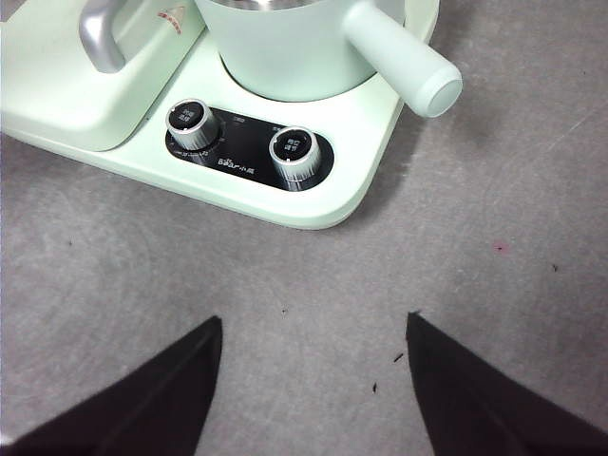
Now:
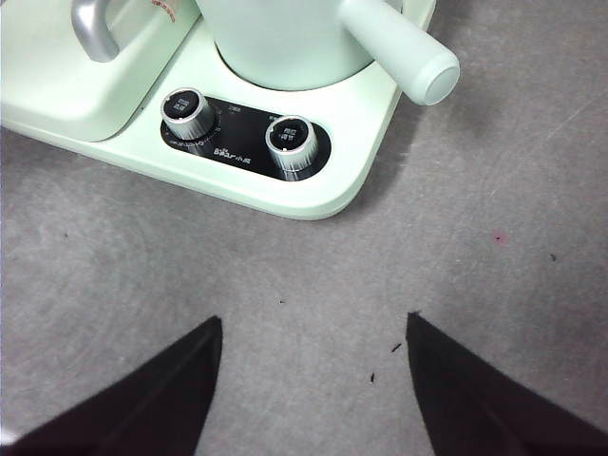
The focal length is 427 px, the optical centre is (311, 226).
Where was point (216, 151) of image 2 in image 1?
[220, 161]
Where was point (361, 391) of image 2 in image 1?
[363, 401]
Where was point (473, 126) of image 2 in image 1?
[475, 137]
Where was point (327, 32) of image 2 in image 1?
[330, 45]
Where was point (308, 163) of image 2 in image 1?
[311, 174]
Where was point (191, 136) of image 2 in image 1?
[195, 146]
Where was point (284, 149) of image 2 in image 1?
[287, 160]
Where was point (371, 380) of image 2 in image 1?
[373, 390]
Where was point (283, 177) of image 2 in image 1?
[286, 187]
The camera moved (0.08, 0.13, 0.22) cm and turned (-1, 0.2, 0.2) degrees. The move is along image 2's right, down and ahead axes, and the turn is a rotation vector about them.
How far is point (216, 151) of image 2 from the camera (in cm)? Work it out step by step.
Same point in image 1: (220, 161)
Lens distortion: small
With the camera's turn undone = (220, 161) rotated by (1, -0.2, -0.2) degrees = (218, 154)
Disparity in y = 154 - 151 = 3 px, too small to triangulate
Depth ~ 31.0 cm
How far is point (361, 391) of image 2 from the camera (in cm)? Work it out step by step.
Same point in image 1: (363, 401)
Lens distortion: small
With the camera's turn undone = (363, 401) rotated by (1, -0.2, -0.2) degrees = (362, 392)
Disparity in x = 362 - 361 = 1 px, too small to triangulate
Depth ~ 27.9 cm
